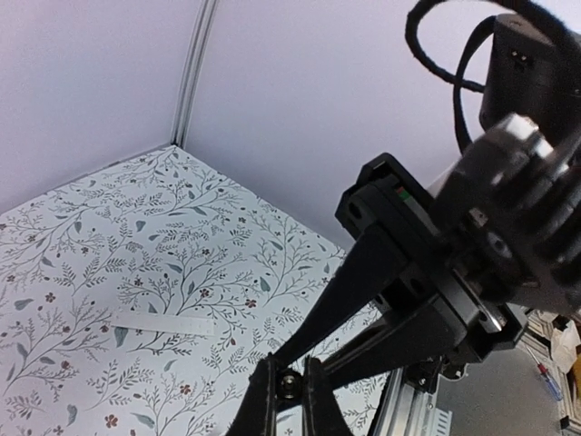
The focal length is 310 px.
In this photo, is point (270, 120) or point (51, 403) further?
point (270, 120)

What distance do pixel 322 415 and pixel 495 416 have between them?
2.031 feet

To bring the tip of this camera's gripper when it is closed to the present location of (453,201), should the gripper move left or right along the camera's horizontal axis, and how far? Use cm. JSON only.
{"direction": "right", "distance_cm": 4.0}

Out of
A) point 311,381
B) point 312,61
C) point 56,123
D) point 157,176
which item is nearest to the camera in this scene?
point 311,381

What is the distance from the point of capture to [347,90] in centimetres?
59.5

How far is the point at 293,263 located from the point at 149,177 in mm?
369

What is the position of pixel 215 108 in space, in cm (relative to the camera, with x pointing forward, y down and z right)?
(75.3, -27.1, -18.6)

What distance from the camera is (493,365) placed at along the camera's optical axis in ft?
1.69

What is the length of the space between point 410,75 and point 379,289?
1.816ft

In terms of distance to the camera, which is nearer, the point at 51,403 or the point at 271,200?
the point at 51,403

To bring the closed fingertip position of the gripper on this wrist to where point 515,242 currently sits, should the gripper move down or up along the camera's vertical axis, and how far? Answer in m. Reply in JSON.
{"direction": "up", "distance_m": 0.047}

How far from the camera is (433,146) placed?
56.4cm

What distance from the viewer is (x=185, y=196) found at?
634 mm

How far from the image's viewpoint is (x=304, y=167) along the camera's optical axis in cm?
70.9

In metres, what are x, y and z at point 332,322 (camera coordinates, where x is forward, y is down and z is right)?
(0.108, 0.040, 0.016)

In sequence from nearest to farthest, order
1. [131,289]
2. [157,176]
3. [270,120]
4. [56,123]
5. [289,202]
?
[131,289] < [56,123] < [157,176] < [270,120] < [289,202]

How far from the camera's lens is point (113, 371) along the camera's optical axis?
311 mm

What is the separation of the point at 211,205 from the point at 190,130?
299mm

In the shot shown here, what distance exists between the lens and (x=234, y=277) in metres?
0.51

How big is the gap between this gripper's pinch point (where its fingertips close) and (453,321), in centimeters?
6.1

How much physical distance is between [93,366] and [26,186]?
38.9 centimetres

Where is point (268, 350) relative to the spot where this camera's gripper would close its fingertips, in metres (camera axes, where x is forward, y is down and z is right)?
(0.328, 0.147, -0.029)

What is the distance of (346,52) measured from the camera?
56.2cm

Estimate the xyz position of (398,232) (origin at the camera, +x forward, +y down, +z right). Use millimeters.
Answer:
(111, 7, 41)

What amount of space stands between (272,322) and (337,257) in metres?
0.23

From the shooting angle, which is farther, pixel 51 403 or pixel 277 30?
pixel 277 30

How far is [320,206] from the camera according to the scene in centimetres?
73.1
